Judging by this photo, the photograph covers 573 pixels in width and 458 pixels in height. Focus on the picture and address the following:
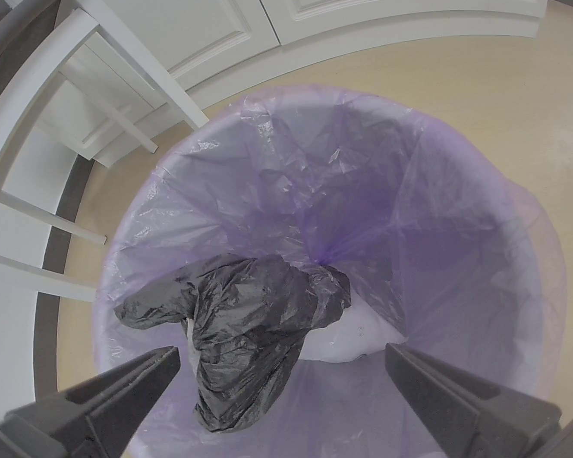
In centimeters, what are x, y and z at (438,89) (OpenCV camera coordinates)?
(31.2, -28.5, 36.4)

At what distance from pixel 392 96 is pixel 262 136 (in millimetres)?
407

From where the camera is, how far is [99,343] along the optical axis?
10.4cm

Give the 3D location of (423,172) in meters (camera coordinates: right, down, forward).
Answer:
(0.068, -0.028, 0.099)

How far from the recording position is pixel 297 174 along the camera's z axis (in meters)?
0.149

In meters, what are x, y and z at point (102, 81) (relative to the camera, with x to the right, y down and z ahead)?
(-0.492, -0.408, 0.425)

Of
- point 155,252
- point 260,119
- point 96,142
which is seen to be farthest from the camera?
point 96,142

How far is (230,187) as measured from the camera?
16.0cm

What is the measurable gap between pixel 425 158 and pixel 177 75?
0.639m

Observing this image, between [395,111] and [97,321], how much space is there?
21.4cm

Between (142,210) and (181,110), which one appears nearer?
(142,210)

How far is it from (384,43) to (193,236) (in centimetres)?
65.6

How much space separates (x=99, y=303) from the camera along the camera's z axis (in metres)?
0.118

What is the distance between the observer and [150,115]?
0.585 metres

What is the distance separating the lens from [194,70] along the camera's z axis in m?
0.481

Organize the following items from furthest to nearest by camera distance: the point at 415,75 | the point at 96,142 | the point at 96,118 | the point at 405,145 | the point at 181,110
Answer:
the point at 96,142 > the point at 96,118 > the point at 415,75 > the point at 181,110 > the point at 405,145

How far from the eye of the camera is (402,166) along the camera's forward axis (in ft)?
0.361

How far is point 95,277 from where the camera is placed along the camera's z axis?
53.1 centimetres

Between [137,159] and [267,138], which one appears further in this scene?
[137,159]

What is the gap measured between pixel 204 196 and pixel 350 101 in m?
0.116

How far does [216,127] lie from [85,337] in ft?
2.434

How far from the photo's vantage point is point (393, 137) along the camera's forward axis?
4.03 inches

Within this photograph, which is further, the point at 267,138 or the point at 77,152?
the point at 77,152
